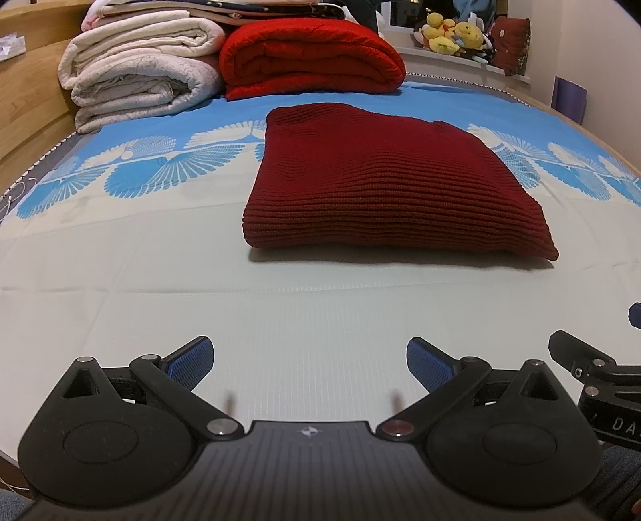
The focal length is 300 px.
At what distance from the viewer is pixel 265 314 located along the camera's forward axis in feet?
0.756

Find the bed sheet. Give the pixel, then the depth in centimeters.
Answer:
(140, 289), 25.1 centimeters

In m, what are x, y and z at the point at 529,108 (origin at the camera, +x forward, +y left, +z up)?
(0.898, -0.945, 0.698)

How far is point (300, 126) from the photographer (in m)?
0.344

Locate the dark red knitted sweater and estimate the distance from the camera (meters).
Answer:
[385, 180], 0.234 meters

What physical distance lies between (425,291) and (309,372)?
0.121m

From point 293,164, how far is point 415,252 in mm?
148

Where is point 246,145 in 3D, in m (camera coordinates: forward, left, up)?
(0.477, 0.113, 0.213)

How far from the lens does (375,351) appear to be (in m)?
0.204

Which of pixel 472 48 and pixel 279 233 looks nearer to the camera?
pixel 279 233

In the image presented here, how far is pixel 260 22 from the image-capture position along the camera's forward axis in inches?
25.47

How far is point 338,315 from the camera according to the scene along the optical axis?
22.8cm

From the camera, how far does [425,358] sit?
11.0 centimetres

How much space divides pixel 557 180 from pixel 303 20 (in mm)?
773

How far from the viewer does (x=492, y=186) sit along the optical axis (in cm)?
22.7

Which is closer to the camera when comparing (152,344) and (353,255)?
(152,344)

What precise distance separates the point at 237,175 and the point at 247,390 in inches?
12.09

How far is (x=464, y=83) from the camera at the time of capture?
1068 millimetres
